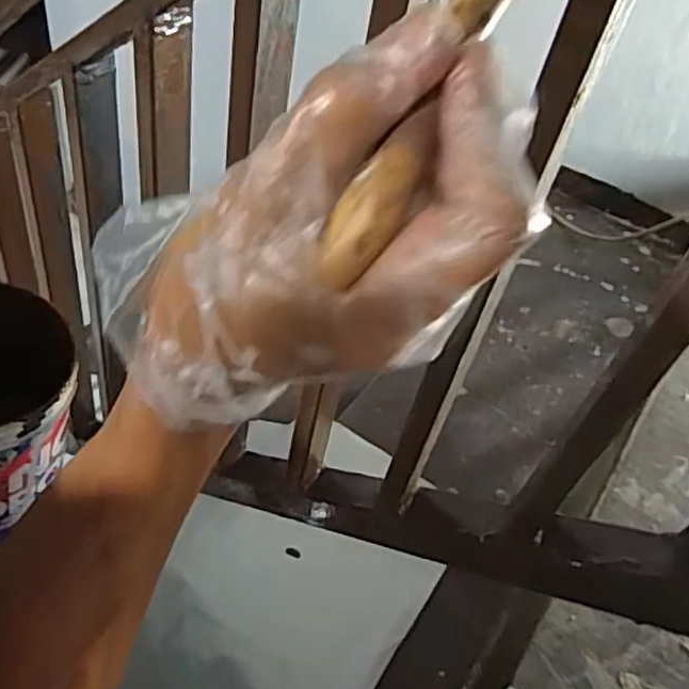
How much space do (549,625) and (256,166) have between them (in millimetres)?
457

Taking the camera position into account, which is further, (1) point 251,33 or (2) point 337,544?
(2) point 337,544

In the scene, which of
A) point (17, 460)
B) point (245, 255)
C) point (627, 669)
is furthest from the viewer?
point (627, 669)

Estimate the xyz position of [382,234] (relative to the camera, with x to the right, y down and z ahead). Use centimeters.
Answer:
(1.0, -3.0, 18.4)

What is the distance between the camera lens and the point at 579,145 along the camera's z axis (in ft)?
3.799

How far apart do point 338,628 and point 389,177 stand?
22.24 inches

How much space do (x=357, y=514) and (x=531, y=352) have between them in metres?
0.503

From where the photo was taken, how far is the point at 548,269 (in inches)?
42.47

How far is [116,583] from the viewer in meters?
0.277

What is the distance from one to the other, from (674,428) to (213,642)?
1.564 ft

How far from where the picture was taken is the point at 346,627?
0.659 metres

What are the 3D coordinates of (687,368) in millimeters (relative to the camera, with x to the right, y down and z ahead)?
(343, 21, 735)

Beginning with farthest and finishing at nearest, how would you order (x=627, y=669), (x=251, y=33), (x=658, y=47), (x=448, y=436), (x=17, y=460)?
(x=658, y=47), (x=448, y=436), (x=627, y=669), (x=17, y=460), (x=251, y=33)

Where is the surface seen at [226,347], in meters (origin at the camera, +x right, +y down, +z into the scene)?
(-0.038, 0.000, 0.218)

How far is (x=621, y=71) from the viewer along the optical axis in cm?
106.6

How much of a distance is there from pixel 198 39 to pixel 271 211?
0.824 feet

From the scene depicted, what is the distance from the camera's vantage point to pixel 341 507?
532 millimetres

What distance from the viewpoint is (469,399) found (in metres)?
0.889

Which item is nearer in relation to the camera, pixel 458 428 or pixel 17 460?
pixel 17 460

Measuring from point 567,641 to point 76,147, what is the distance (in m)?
0.501

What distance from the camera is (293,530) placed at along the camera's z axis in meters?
0.727

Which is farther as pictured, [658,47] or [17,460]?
[658,47]

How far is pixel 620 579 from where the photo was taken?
15.55 inches
